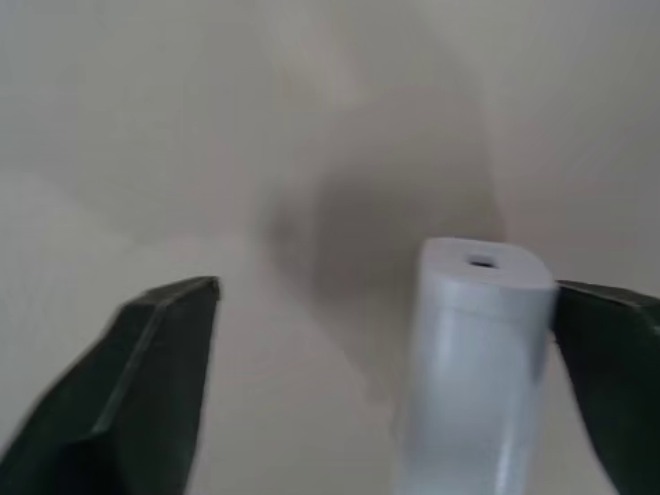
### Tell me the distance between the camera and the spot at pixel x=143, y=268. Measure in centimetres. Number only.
12.5

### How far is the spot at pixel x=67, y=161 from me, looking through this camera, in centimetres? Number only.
12.0

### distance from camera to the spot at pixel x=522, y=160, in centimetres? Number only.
11.6

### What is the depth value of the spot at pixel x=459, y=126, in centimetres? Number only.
11.5

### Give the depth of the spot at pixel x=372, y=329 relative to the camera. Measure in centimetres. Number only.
12.6

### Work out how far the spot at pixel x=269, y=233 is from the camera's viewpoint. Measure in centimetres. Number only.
12.2

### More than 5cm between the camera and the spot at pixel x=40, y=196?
Yes.

